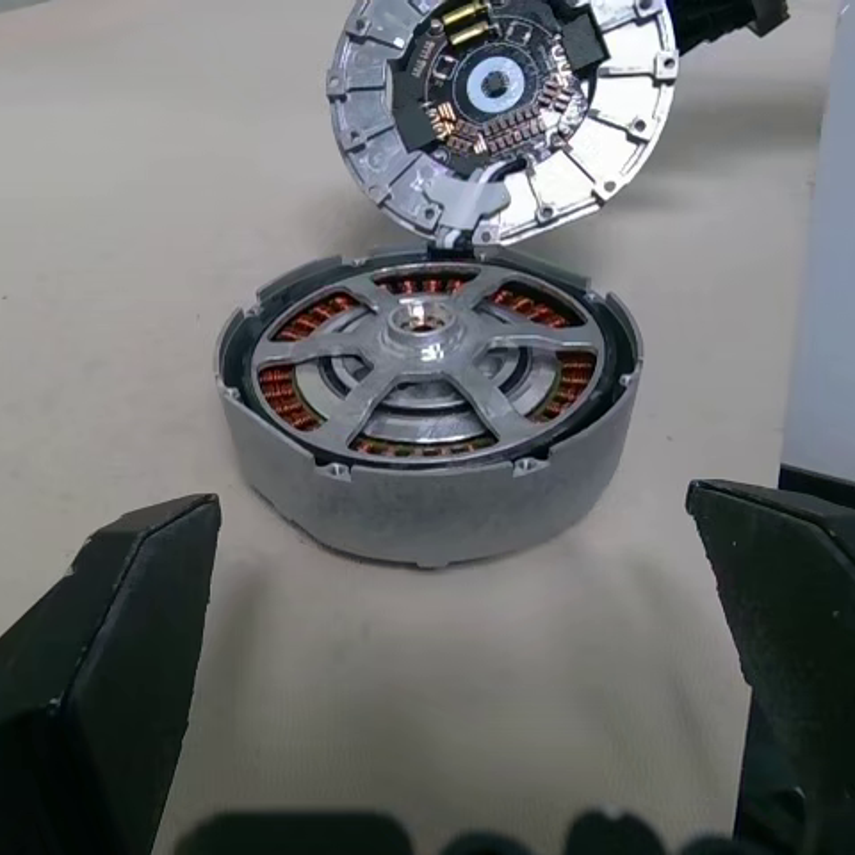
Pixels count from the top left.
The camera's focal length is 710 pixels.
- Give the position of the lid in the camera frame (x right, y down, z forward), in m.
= 0.031, -0.082, 0.183
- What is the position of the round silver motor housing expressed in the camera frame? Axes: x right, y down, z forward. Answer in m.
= 0.019, 0.012, 0.129
